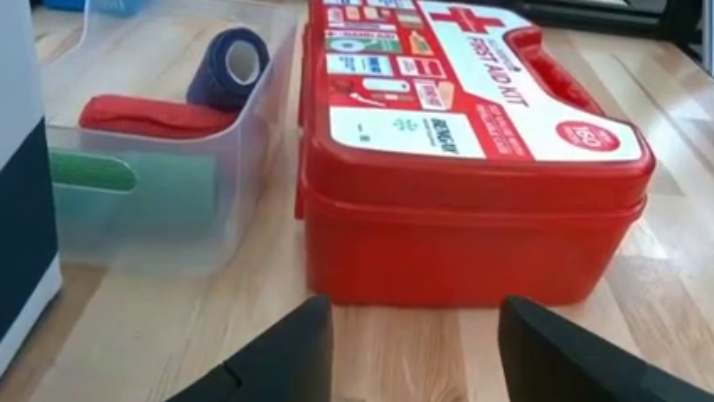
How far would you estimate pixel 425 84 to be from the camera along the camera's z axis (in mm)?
282

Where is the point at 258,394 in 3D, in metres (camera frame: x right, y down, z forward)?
(-0.012, 0.023, 0.065)

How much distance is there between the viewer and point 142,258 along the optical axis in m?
0.28

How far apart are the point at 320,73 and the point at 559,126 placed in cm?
12.2

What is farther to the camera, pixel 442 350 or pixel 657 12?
pixel 657 12

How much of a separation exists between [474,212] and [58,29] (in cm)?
47.5

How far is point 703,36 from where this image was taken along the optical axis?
66.0cm

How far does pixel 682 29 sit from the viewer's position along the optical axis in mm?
665

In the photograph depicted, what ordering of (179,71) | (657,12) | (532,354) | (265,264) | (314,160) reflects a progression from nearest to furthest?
(532,354), (314,160), (265,264), (179,71), (657,12)

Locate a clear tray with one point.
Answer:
(245, 137)

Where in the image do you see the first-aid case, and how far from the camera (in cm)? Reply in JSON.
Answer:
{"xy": [455, 137], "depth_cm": 24.1}

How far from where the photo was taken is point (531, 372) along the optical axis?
0.09m

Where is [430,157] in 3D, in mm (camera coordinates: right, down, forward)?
(30, -18, 224)

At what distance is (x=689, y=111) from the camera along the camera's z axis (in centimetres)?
50.5

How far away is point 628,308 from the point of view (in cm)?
28.2

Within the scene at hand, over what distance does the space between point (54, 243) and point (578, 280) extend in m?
0.24

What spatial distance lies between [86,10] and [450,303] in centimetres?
47.6

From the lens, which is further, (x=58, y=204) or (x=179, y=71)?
(x=179, y=71)

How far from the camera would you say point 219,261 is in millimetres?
283
